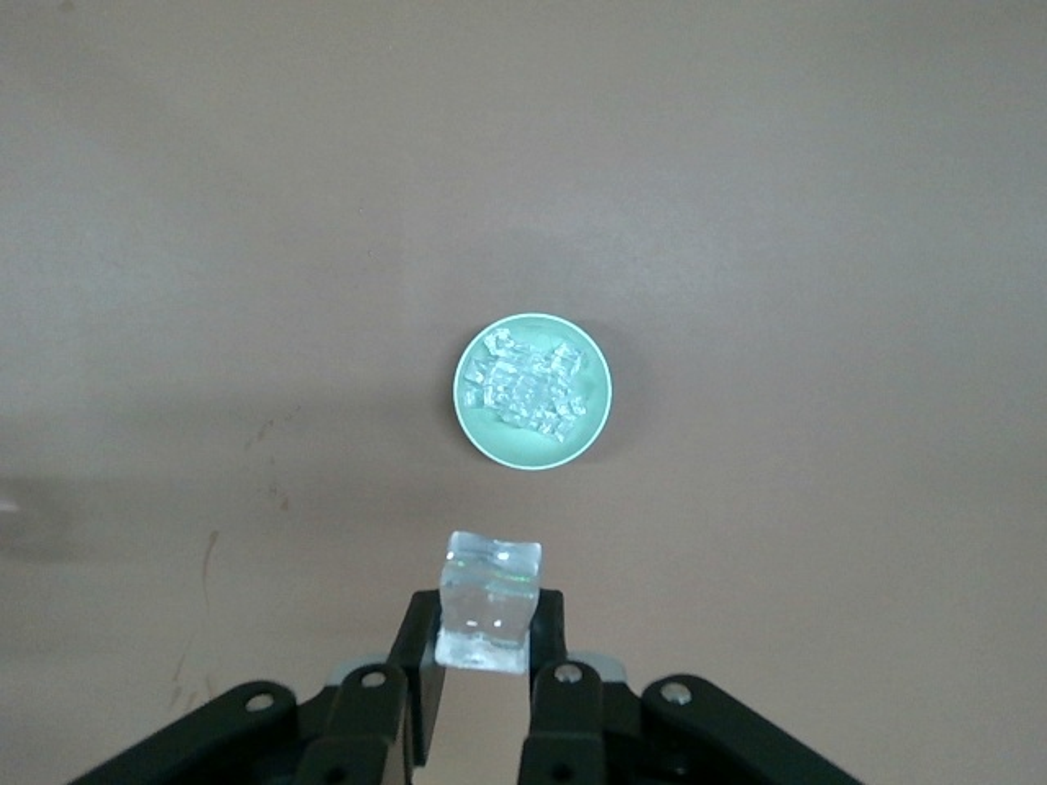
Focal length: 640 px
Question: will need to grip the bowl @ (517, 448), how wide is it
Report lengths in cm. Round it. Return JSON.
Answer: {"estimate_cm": 14}

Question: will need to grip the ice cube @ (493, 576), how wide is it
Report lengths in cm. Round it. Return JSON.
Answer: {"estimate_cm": 2}

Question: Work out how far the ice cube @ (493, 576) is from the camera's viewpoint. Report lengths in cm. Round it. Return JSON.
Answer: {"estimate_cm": 15}

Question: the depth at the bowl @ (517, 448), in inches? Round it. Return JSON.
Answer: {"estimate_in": 22}

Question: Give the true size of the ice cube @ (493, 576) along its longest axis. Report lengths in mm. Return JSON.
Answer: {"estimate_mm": 32}

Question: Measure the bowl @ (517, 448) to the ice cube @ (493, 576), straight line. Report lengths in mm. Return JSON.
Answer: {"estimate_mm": 423}

